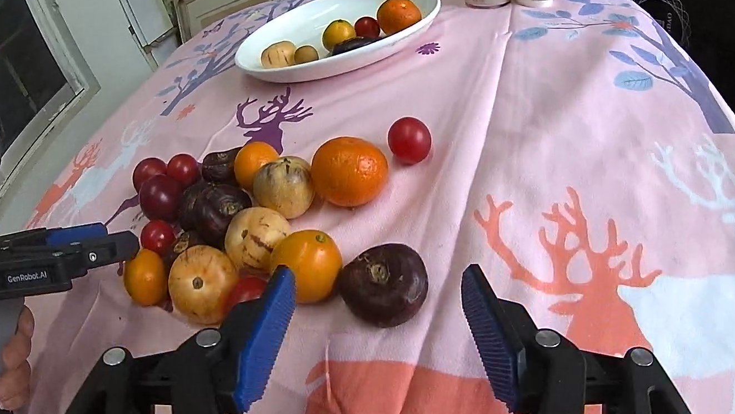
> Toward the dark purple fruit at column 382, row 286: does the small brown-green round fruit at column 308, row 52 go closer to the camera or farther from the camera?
closer
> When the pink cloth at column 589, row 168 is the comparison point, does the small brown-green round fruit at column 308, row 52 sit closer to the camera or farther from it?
farther
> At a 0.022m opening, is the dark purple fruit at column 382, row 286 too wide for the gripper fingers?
Yes
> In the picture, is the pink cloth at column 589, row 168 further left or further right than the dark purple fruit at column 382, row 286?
right
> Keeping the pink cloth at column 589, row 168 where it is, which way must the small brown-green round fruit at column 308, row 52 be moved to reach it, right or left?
right
